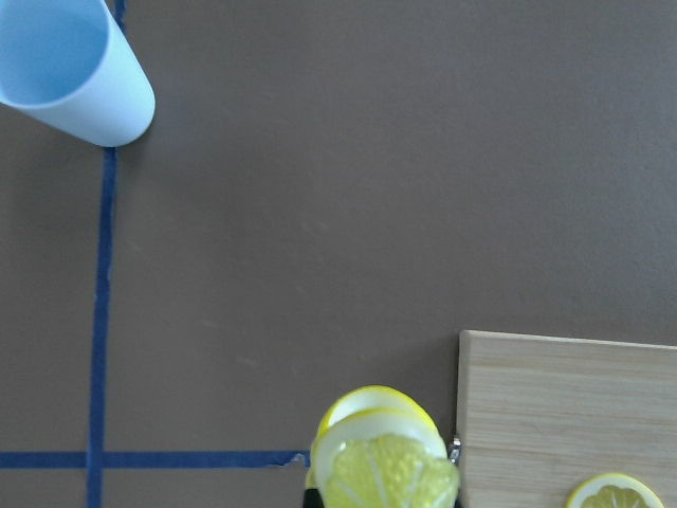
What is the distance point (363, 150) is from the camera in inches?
13.06

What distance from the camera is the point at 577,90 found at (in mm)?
332

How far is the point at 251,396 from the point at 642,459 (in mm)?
235

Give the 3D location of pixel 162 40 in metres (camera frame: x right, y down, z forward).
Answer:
(-0.127, -0.151, 0.348)

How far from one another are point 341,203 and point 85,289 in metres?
0.179

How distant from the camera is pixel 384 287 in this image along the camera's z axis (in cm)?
31.8

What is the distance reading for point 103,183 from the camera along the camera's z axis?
1.094 ft

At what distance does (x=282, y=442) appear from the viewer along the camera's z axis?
306 mm

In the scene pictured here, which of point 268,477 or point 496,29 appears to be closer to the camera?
point 268,477

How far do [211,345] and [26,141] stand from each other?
195 millimetres

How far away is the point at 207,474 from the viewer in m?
0.304

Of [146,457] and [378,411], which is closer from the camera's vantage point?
[378,411]

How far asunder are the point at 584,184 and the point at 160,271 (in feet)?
0.939

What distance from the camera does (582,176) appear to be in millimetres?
324

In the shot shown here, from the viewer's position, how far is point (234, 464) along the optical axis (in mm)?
304

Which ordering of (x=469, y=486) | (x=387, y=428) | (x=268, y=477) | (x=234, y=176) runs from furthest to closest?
(x=234, y=176) > (x=268, y=477) > (x=469, y=486) > (x=387, y=428)

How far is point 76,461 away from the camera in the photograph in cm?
30.7

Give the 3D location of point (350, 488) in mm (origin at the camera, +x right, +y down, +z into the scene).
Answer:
(3, 60, 124)

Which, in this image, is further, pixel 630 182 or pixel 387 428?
pixel 630 182

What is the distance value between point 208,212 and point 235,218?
0.019 metres

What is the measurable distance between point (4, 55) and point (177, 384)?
217mm

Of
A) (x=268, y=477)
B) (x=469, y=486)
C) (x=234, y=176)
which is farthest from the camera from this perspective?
(x=234, y=176)

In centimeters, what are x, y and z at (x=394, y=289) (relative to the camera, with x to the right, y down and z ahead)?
(3.5, 2.4, 31.8)
